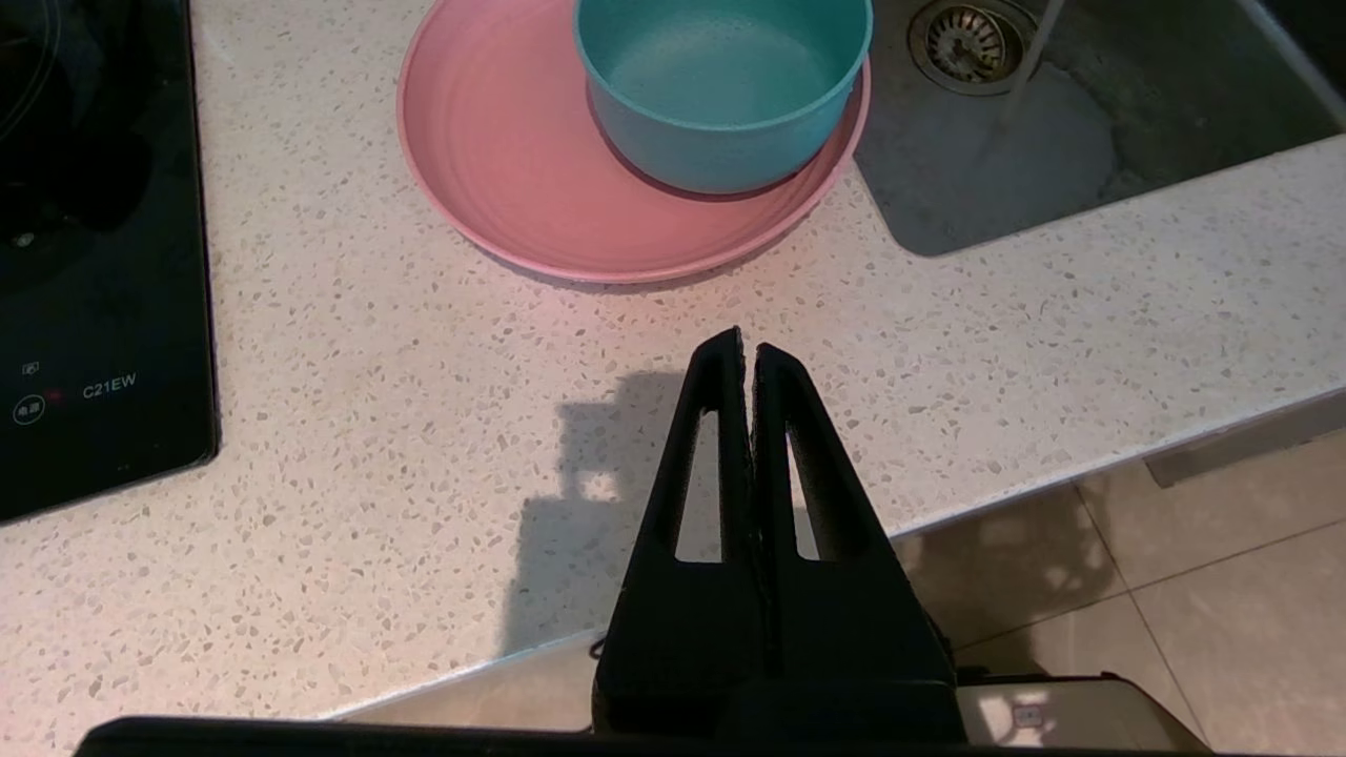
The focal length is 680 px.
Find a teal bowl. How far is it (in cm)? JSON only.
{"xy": [721, 75], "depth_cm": 30.3}
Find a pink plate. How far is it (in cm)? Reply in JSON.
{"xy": [516, 166], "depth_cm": 29.3}
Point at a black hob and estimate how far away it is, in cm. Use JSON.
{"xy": [109, 424], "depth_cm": 26.7}
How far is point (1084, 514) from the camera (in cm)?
98.8
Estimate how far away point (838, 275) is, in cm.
27.2
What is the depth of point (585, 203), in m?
0.289
